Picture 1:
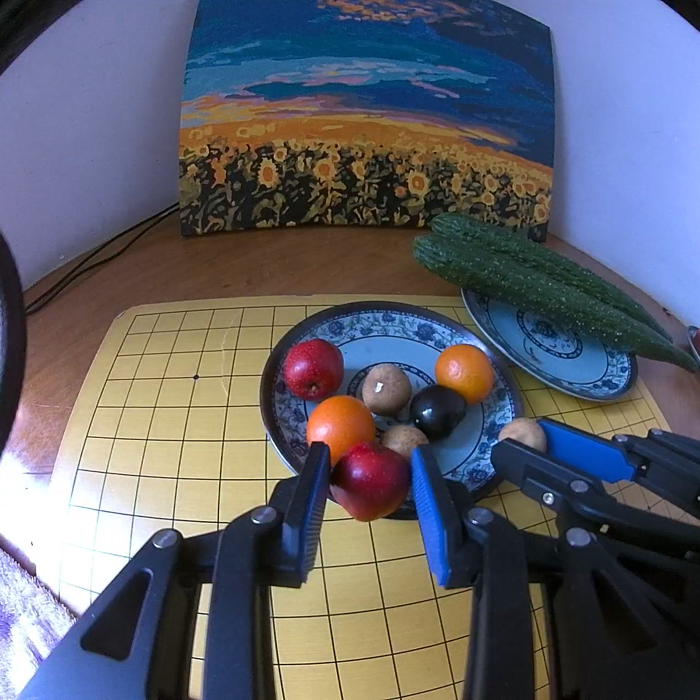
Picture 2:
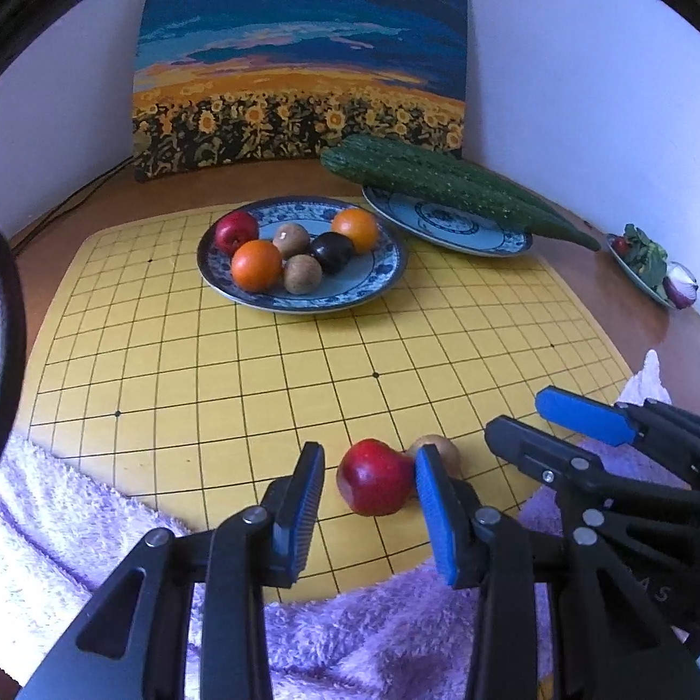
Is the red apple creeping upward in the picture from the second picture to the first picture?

yes

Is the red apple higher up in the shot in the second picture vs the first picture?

no

